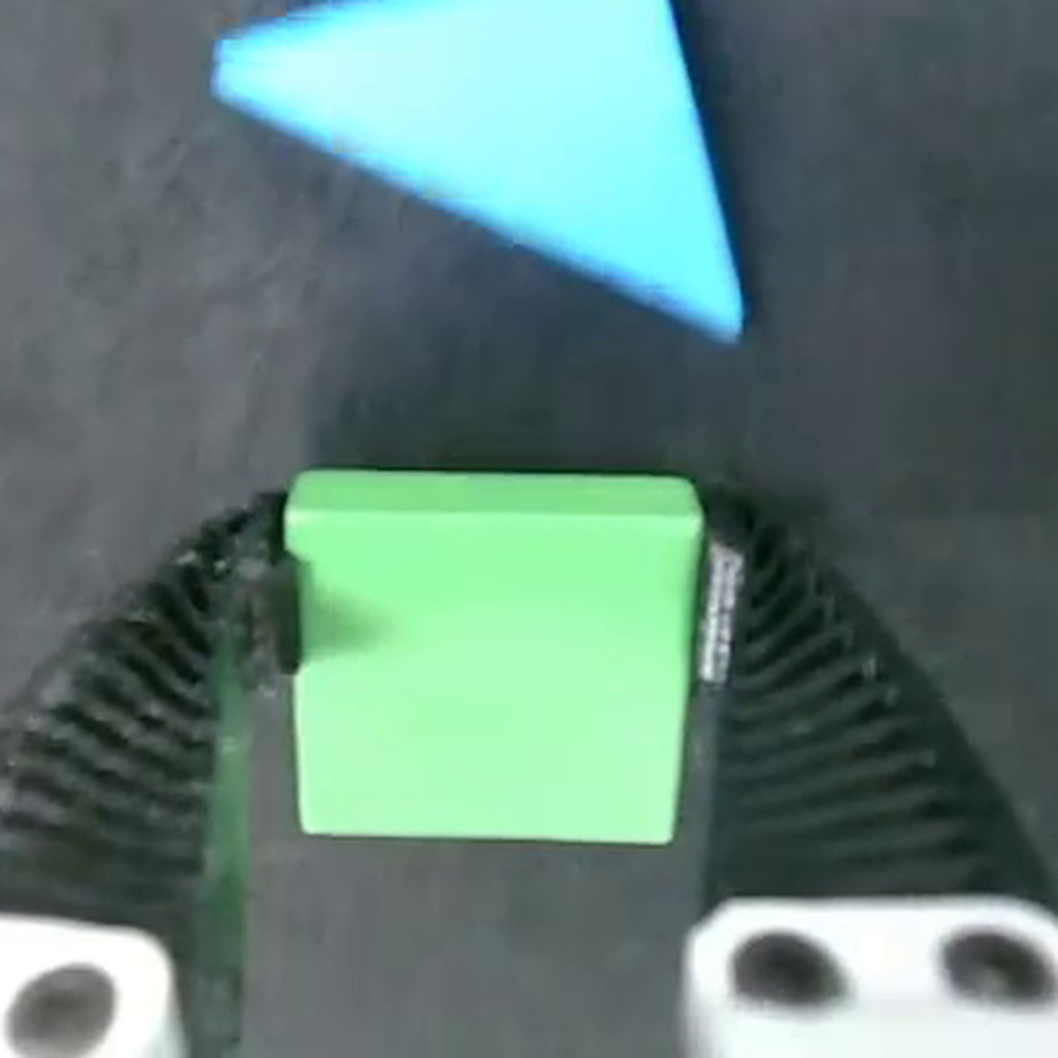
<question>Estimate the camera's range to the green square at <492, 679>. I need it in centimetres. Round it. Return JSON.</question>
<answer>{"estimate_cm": 12}</answer>
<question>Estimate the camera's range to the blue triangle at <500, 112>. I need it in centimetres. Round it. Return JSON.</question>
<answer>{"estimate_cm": 10}</answer>
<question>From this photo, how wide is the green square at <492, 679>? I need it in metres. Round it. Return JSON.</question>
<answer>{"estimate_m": 0.04}</answer>
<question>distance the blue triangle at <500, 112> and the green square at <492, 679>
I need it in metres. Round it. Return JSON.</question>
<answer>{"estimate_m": 0.05}</answer>
